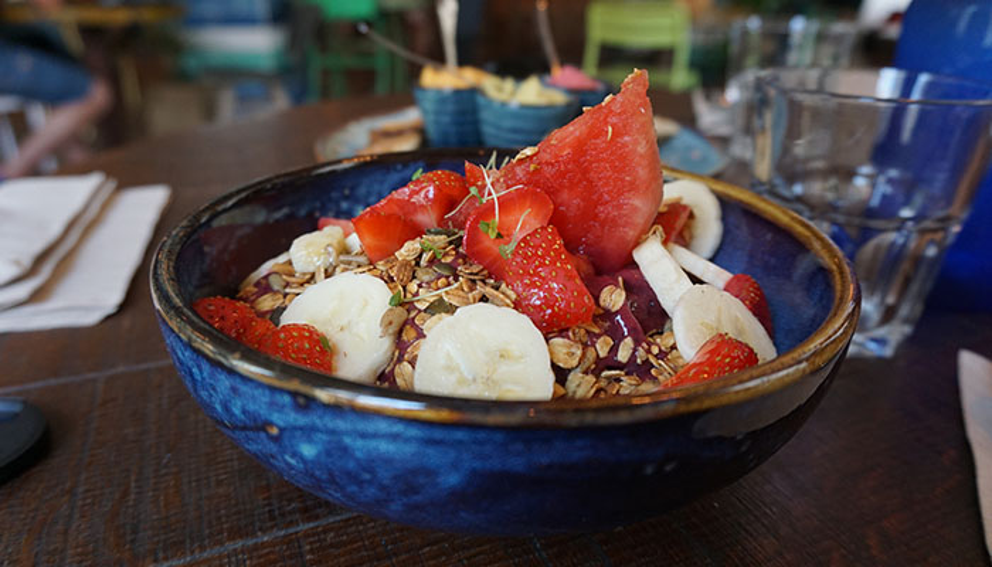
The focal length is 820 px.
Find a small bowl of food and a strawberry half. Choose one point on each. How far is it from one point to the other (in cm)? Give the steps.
Small bowl of food: at (503, 330), depth ≈ 19.4 cm
Strawberry half: at (408, 213), depth ≈ 23.4 cm
Offset across the image ≈ 4.1 cm
Depth offset = 23.4 - 19.4 = 4.0 cm
Total distance = √(offset across the image² + depth offset²) = √(4.1² + 4.0²) = 5.7 cm
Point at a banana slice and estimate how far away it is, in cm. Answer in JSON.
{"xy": [485, 356], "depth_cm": 18.9}
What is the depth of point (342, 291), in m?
0.214
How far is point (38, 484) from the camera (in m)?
0.212
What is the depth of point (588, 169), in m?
0.222
